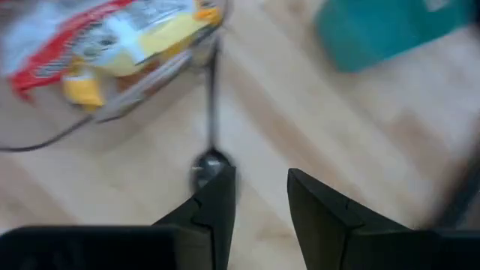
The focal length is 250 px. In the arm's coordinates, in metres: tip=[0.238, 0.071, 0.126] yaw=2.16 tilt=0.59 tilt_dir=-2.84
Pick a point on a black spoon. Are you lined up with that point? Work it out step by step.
Black spoon: pixel (212, 161)
Where the gripper would land: (223, 182)
Gap right in the image ≈ -0.012 m
Gap up in the image ≈ 0.020 m
Image right, in the arm's axes = (cos(yaw), sin(yaw)) = (cos(2.16), sin(2.16)) = (-0.556, 0.831)
Image up, in the arm's axes = (-sin(yaw), cos(yaw)) = (-0.831, -0.556)
Move = gap right × image right + gap up × image up = -0.012 × (-0.556, 0.831) + 0.020 × (-0.831, -0.556) = (-0.010, -0.021) m
New position = tip + move = (0.238, 0.071) + (-0.010, -0.021) = (0.228, 0.050) m
Distance to move = √((-0.010)² + (-0.021)²) = 0.023 m
Lined up (within 0.02 m)? 0.023 ≥ 0.02, so no
